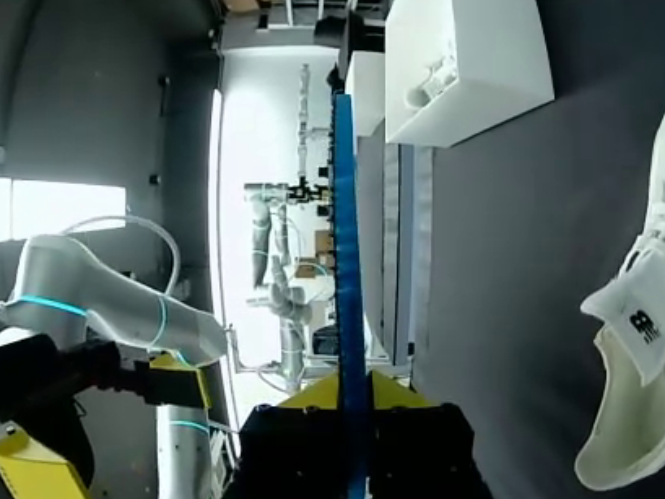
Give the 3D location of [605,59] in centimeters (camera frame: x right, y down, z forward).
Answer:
(28.1, -20.2, 22.9)

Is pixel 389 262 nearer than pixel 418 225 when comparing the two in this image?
No

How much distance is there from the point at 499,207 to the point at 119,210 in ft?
8.071

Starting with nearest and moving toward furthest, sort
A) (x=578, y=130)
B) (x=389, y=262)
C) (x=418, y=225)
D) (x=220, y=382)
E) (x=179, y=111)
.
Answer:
(x=578, y=130)
(x=418, y=225)
(x=389, y=262)
(x=179, y=111)
(x=220, y=382)

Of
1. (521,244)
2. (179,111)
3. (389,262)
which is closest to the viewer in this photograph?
(521,244)

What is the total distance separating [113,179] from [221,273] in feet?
6.824

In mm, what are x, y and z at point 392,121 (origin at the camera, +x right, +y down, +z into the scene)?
(123, -268, 670)

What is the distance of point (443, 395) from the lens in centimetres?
73.5

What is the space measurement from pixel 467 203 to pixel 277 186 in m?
1.174

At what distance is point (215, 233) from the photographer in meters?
4.673

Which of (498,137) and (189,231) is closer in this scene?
(498,137)

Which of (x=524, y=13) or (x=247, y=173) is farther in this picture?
(x=247, y=173)

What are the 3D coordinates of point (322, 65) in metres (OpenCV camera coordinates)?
(-0.172, -2.546, 4.260)

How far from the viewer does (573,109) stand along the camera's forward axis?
300 mm

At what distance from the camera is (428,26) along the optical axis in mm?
533

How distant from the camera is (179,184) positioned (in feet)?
14.933

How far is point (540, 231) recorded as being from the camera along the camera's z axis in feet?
1.277

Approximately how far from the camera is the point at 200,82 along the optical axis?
4350mm

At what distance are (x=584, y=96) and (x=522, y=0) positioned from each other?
0.543ft

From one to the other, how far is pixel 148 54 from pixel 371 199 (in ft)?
13.286

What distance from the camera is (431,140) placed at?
0.629 meters

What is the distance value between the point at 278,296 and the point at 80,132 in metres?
2.893

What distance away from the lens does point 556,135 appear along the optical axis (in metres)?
0.339
